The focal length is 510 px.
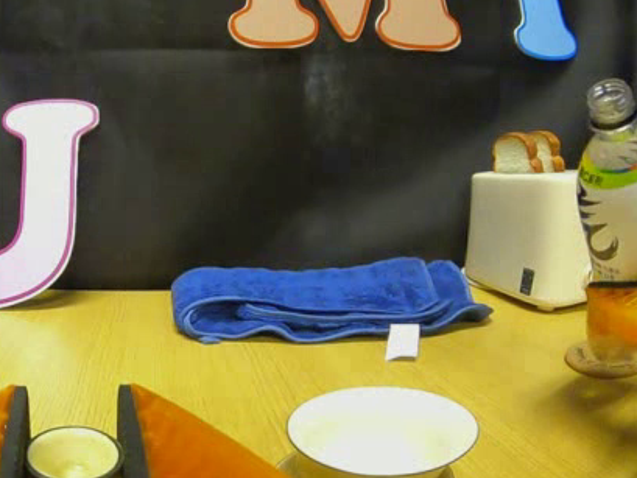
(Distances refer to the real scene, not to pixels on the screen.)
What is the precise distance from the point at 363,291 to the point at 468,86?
0.392 metres

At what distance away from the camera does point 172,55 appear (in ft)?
1.893

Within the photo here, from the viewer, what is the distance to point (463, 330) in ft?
1.733

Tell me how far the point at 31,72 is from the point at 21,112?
0.213 feet

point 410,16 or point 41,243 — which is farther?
point 410,16

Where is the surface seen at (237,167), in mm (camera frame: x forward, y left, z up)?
(641, 105, 106)

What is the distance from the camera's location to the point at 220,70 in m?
0.600

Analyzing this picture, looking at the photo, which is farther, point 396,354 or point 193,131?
point 193,131

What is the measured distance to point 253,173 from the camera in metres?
0.651

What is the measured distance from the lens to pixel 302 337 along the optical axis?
0.494 meters

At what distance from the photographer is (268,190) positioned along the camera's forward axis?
0.665 metres

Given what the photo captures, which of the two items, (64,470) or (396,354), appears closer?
(64,470)

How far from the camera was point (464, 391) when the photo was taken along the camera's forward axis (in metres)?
0.375

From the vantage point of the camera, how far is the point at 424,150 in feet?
2.383

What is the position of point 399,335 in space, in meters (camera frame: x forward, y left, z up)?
(0.484, -0.086, -0.105)

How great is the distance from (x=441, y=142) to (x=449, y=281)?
0.793 ft

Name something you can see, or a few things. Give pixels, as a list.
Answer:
- lid [73,456]

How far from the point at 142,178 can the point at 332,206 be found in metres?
0.265
